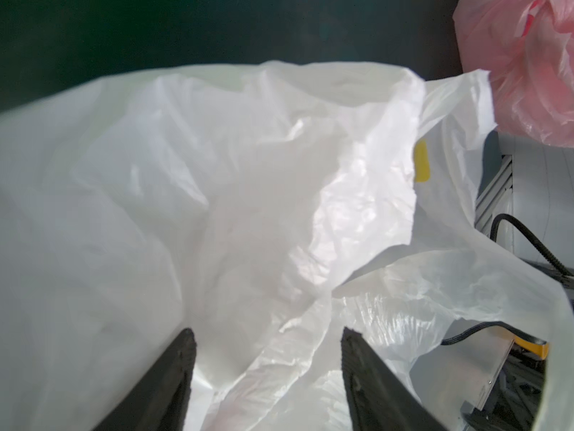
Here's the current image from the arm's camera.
- Tell me the distance from the viewpoint to the surface at x=528, y=129. In centimetres, please.
- 29.3 centimetres
- Give me the range from the camera to the surface at x=119, y=58. In centimetres, please.
- 13.5 centimetres
- For this image, determine the depth of the surface at x=44, y=79. In centimetres, please.
- 11.8 centimetres
- What's the distance from my viewpoint to the surface at x=511, y=110? In centimetres, please.
- 29.1 centimetres
- Which one is deeper in the image, the surface at x=186, y=37 or the surface at x=42, y=49?
- the surface at x=186, y=37
